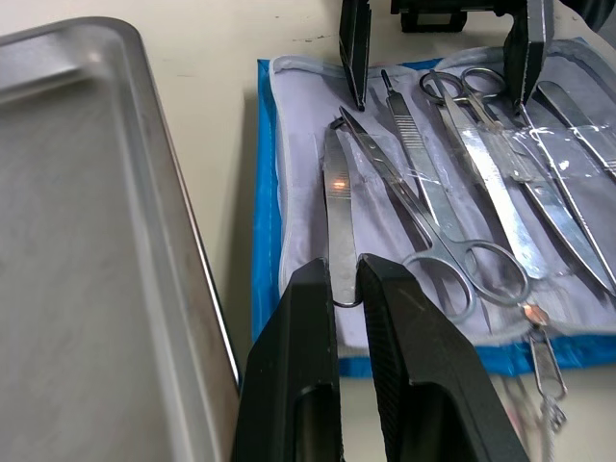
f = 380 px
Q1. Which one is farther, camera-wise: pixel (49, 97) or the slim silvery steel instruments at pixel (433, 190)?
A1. Pixel (49, 97)

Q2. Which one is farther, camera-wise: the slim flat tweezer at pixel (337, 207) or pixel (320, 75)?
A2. Pixel (320, 75)

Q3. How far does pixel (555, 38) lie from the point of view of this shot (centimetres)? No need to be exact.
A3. About 22 centimetres

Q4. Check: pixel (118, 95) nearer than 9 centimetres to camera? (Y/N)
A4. N

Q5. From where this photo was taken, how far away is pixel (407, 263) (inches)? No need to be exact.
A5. About 5 inches

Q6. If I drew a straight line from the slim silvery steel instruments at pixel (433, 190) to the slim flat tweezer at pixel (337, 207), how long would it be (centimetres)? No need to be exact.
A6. About 5 centimetres

